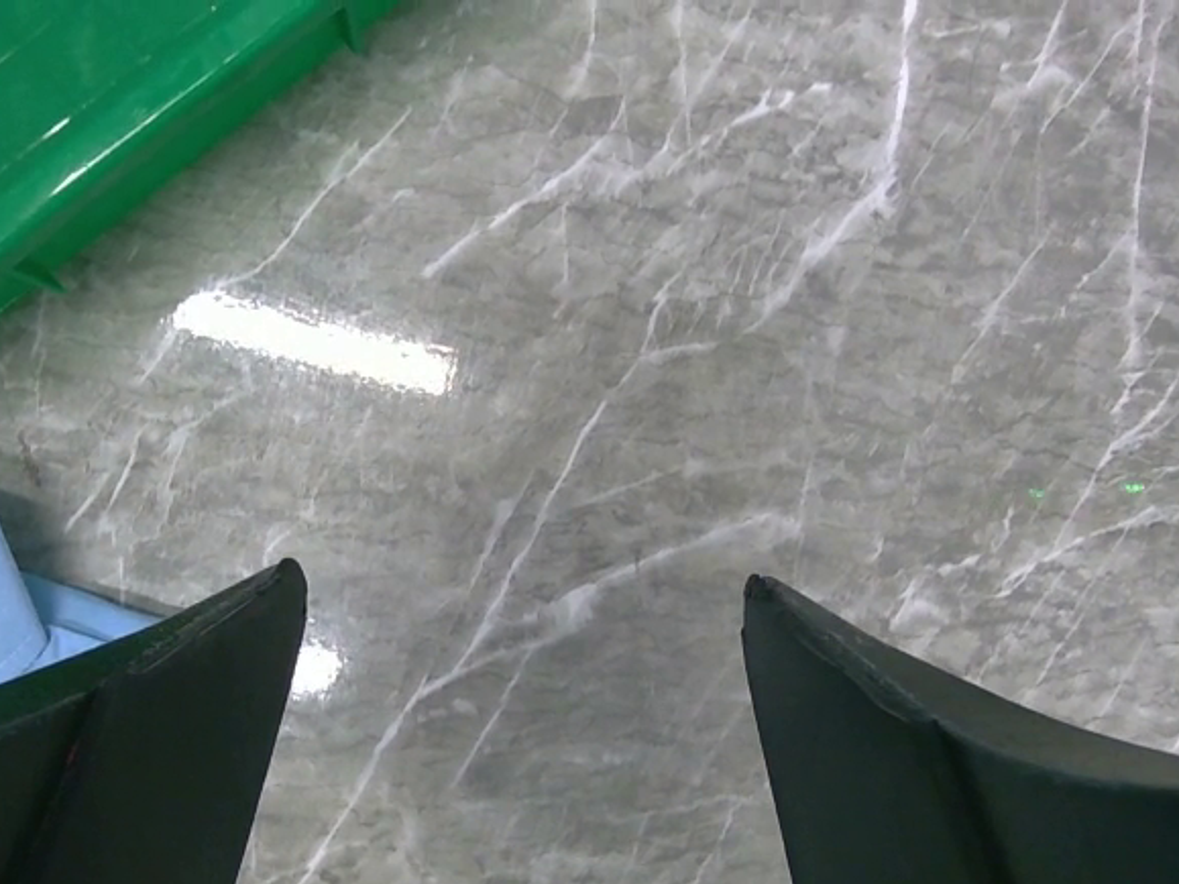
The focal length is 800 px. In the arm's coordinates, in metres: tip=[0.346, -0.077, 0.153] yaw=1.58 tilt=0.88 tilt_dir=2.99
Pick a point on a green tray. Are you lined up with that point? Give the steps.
Green tray: pixel (51, 111)
Spot straight below the gripper: (468, 536)
Gap right in the image ≈ -0.138 m
Gap up in the image ≈ 0.140 m
Image right, in the arm's axes = (cos(yaw), sin(yaw)) = (cos(1.58), sin(1.58)) = (-0.009, 1.000)
Image up, in the arm's axes = (-sin(yaw), cos(yaw)) = (-1.000, -0.009)
Move = gap right × image right + gap up × image up = -0.138 × (-0.009, 1.000) + 0.140 × (-1.000, -0.009) = (-0.139, -0.139) m
Goal = tip + move = (0.346, -0.077) + (-0.139, -0.139) = (0.207, -0.216) m
Distance to move = √((-0.139)² + (-0.139)²) = 0.197 m
Lined up (within 0.02 m)? 0.197 ≥ 0.02, so no
